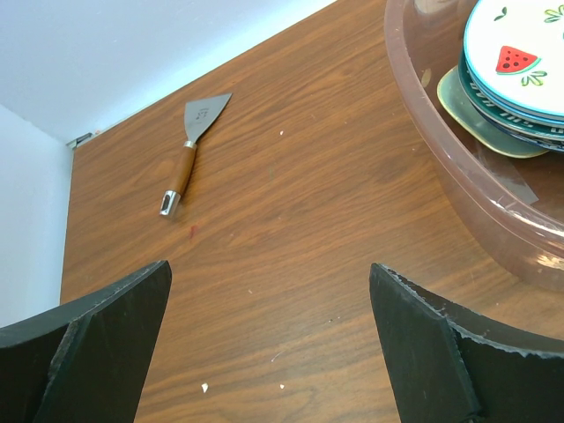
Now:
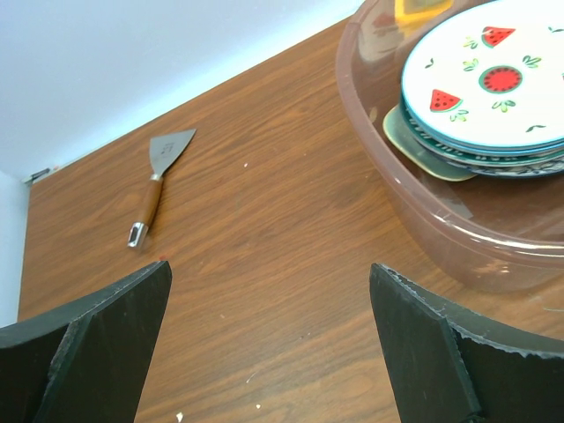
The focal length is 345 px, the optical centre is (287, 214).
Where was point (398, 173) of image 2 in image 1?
[450, 146]
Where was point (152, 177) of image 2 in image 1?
[186, 144]
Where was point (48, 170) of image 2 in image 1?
[91, 134]
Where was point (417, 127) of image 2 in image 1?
[478, 92]
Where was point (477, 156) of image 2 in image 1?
[551, 128]
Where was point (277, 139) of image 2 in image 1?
[316, 105]
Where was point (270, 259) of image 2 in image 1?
[303, 235]
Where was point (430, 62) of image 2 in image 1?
[502, 12]
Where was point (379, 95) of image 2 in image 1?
[435, 55]
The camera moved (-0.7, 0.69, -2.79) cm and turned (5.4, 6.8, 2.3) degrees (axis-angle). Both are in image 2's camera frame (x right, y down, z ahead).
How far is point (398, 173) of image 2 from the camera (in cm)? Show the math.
Same point in image 1: (450, 146)
Lens distortion: small
Corrected for the turn = (450, 146) rotated by (-5.4, -6.8, -2.3) degrees = (398, 176)
Disparity in y = 176 − 173 = 3 px, too small to triangulate
Depth ≈ 23.8 cm
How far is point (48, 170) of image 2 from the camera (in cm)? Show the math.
Same point in image 1: (91, 134)
Lens distortion: small
Corrected for the turn = (91, 134) rotated by (-5.4, -6.8, -2.3) degrees = (34, 172)
Disparity in x = 34 − 48 = -14 px
Pixels from centre = 34 − 287 = -253 px
Depth = (focal length × move right − pixels from centre × move ahead) / disparity = (345 × (-0.7) − (-253) × (-2.79)) / (-14) = (-241.5 − 705.87) / (-14) = -947.37 / (-14) = 67.7 cm
